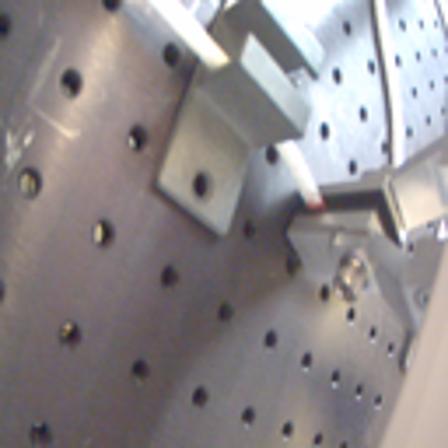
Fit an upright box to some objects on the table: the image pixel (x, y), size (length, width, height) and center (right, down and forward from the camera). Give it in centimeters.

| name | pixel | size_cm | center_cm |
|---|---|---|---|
| metal angle bracket | [250, 103] | [5.1, 2.9, 2.8] | [0.5, -2.5, 11.4] |

